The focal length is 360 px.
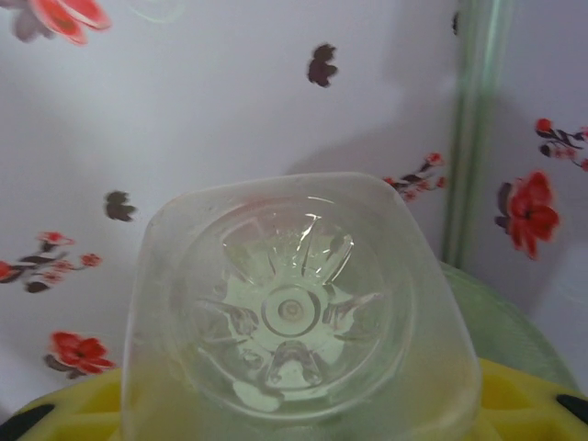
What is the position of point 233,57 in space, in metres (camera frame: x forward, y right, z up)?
(0.338, -0.060, 0.155)

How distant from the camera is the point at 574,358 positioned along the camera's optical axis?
0.421 m

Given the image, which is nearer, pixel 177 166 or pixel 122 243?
pixel 177 166

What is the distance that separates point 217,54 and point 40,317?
1.343ft

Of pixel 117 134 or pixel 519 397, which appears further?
pixel 117 134

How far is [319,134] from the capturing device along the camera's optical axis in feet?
1.343

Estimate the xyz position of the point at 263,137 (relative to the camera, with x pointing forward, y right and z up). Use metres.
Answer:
(0.394, -0.037, 0.092)

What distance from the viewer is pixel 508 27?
34.4 centimetres

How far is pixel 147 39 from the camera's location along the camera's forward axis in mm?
311

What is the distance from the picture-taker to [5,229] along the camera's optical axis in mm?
383

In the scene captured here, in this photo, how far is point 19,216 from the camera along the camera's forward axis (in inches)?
14.91

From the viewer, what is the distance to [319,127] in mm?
404

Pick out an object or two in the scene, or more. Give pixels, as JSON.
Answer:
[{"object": "square-based bottle", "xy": [294, 312]}]

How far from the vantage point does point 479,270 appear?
21.74 inches

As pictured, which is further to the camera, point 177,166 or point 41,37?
point 177,166

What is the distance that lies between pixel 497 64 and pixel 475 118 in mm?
63

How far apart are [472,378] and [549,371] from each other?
0.220 metres

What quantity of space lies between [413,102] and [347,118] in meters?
0.081
